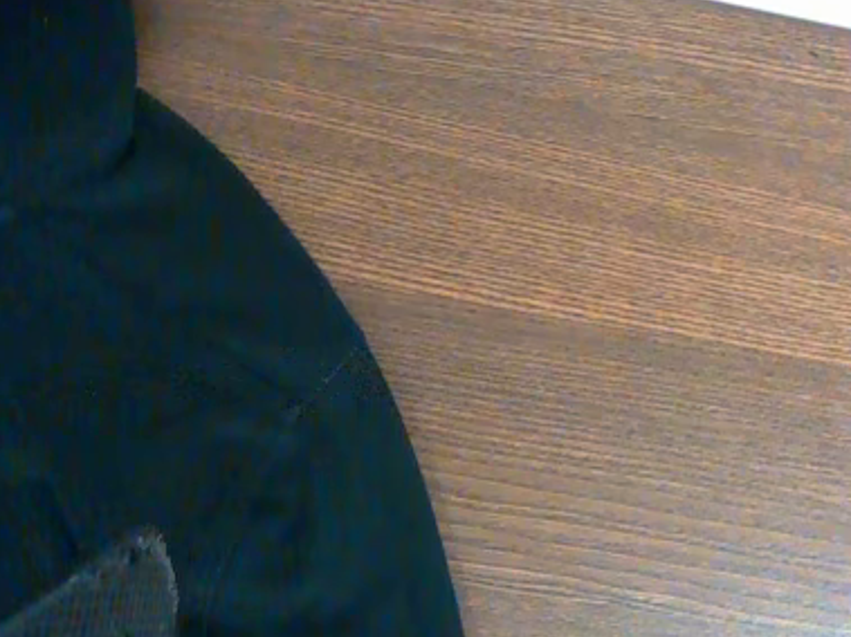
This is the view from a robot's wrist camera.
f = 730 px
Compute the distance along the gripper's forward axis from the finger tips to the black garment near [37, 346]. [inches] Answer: 6.0
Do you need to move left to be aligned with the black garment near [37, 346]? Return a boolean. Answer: True
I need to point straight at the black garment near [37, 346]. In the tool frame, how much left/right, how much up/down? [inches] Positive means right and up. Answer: -6.9, -2.1
